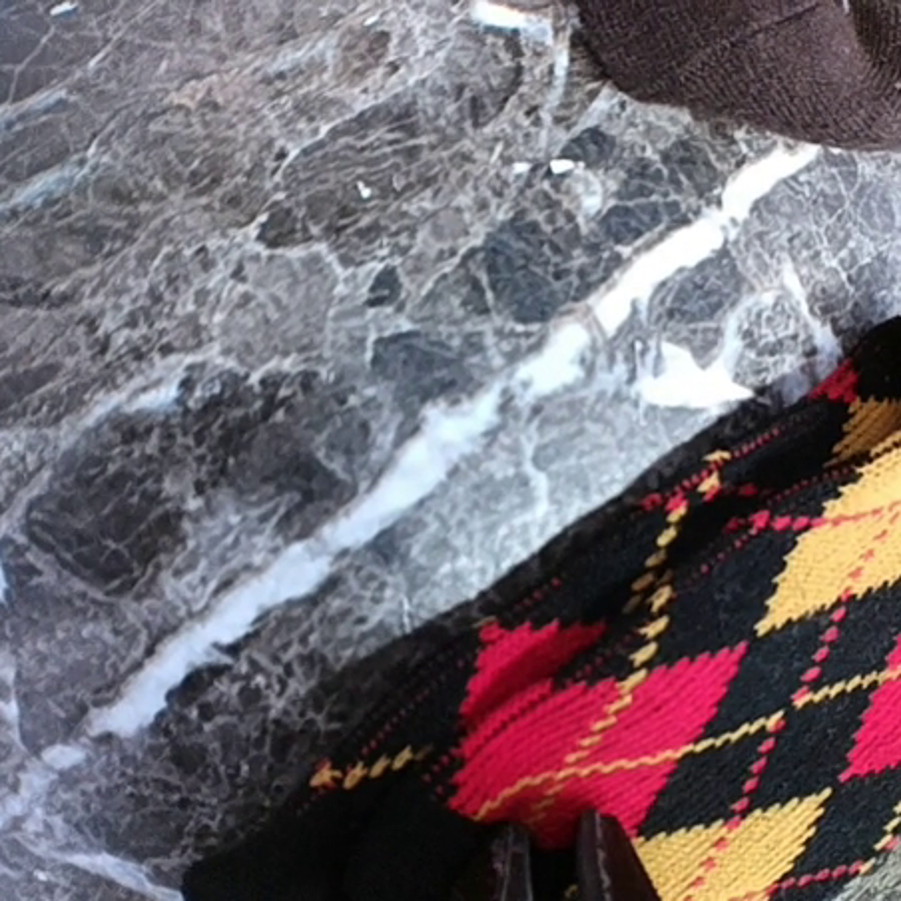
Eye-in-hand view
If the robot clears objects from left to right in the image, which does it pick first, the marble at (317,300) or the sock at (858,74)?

the marble

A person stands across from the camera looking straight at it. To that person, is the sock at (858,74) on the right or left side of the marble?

left

